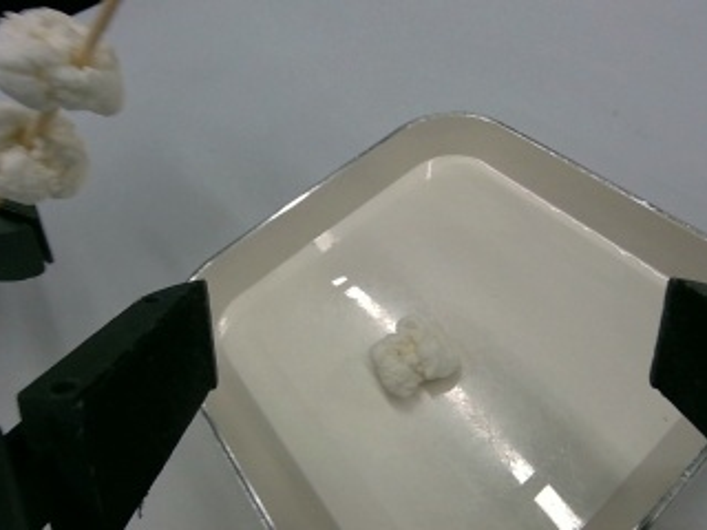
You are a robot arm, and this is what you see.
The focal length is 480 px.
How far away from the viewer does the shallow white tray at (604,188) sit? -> 16.0 centimetres from the camera.
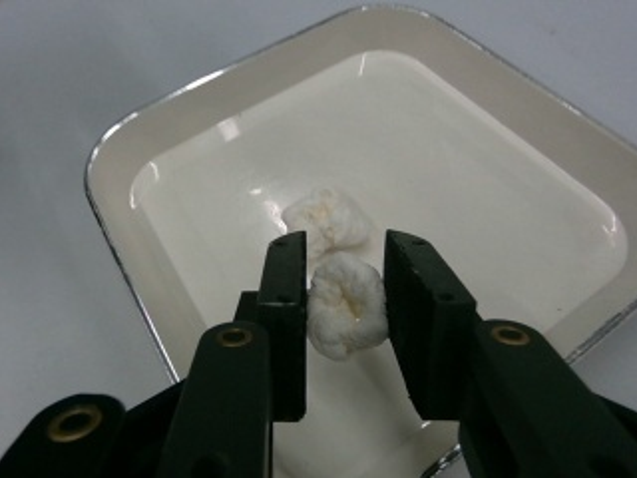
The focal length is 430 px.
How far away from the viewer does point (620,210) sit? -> 13.9 centimetres from the camera.
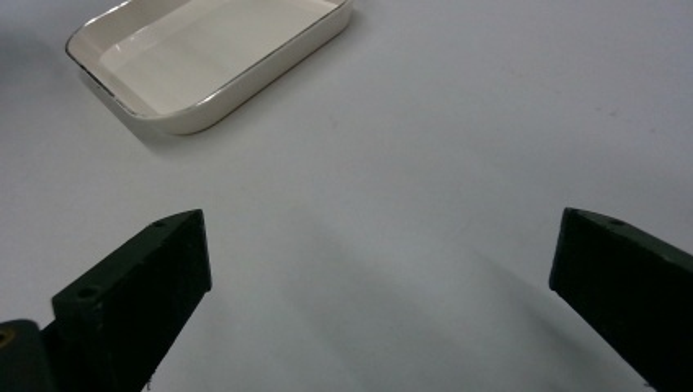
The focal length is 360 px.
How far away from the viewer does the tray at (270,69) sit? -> 18.3 centimetres from the camera.
